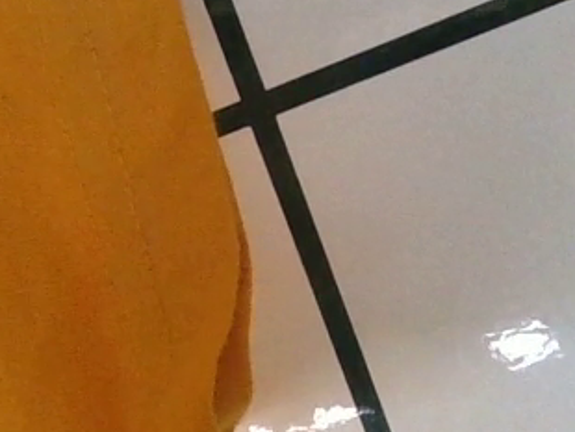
Estimate the distance that separates the surface at (169, 34) and the surface at (433, 342). Approximately 6 cm
If I'm looking through this camera, how far away is the surface at (444, 223)? Approximately 12 cm
what is distance of the surface at (171, 184) to the camera Approximately 11 cm
I'm checking: the surface at (433, 342) further than 9 cm from the camera? Yes
Are the camera and the surface at (217, 149) separated by more than 5 cm? Yes
